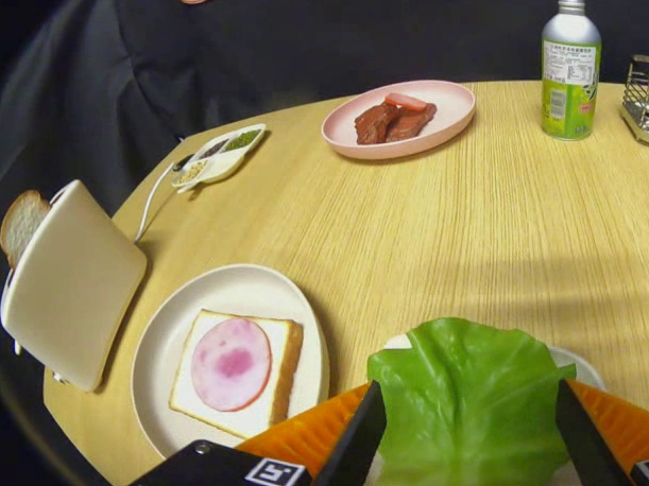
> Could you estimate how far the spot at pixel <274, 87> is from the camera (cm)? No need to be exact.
I'd estimate 77 cm.
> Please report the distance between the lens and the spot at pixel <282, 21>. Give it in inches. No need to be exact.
I'd say 24 in.
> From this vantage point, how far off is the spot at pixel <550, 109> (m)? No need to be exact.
I'd estimate 0.28 m.
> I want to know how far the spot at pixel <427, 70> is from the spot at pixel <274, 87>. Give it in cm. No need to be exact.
Best guess: 38 cm.
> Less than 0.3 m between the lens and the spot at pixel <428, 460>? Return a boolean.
True
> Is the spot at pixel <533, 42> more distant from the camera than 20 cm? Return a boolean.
True
